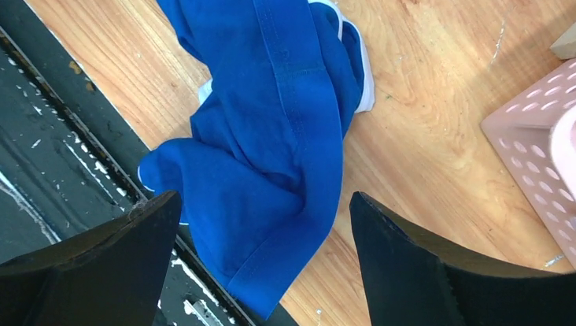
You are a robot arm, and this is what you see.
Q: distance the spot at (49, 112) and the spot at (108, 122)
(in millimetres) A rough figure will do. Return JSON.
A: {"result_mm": 41}
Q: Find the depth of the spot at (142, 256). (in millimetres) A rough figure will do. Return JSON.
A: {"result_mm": 106}
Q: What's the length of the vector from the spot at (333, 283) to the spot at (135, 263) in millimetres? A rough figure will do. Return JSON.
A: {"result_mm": 183}
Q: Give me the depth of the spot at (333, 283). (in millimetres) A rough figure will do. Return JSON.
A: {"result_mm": 256}
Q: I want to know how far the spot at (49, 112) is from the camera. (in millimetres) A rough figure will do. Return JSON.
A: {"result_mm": 239}
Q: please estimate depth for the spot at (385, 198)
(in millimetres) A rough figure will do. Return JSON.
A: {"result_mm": 245}
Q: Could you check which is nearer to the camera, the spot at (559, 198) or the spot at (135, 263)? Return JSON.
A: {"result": "spot at (135, 263)"}
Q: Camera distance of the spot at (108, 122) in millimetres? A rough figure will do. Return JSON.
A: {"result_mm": 245}
